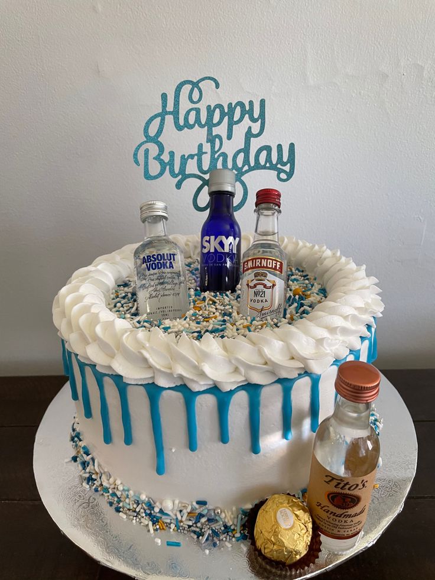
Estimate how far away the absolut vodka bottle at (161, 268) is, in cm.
32.0
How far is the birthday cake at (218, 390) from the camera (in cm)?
27.1
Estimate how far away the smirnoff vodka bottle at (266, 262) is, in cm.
30.2
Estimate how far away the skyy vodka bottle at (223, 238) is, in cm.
34.5
